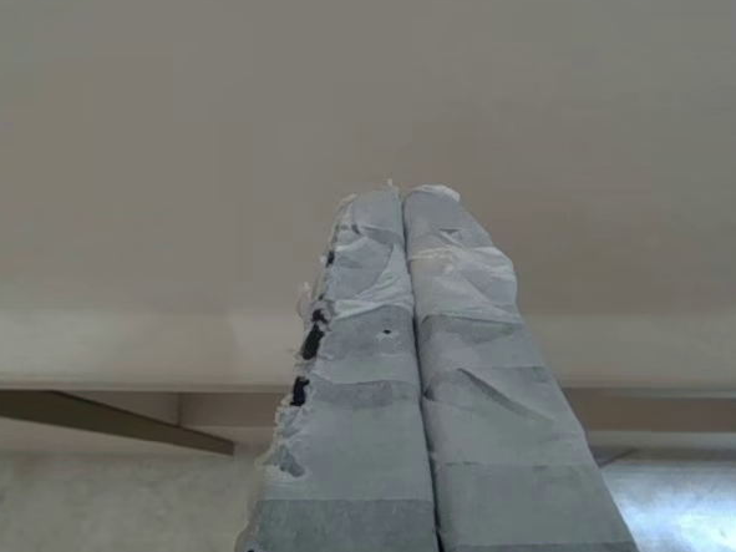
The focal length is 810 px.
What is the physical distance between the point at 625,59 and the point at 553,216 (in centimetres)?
5.0

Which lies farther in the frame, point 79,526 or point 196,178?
point 79,526

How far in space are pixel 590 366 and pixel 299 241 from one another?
7.8 cm

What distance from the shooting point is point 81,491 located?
114.0cm

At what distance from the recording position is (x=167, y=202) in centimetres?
20.7

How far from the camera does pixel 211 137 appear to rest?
8.31 inches

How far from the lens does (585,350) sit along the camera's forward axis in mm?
201

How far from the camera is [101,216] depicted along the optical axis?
205 millimetres

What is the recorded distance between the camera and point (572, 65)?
219 mm

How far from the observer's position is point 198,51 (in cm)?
21.7

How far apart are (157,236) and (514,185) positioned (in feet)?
0.305

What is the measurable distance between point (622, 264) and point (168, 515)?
3.405 ft

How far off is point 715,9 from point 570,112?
5.2cm

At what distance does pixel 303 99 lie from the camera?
8.42 inches

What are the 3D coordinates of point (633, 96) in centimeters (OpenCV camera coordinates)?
(7.0, -4.8, 21.7)

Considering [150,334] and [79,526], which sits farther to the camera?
[79,526]

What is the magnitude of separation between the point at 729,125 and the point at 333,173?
0.105 metres

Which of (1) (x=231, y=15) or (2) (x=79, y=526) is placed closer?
(1) (x=231, y=15)

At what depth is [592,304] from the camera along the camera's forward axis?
0.668ft

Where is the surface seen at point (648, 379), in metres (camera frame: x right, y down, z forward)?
(0.068, 0.025, 0.200)

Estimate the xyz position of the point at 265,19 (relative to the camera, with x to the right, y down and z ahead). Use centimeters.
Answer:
(-2.8, -7.0, 21.9)
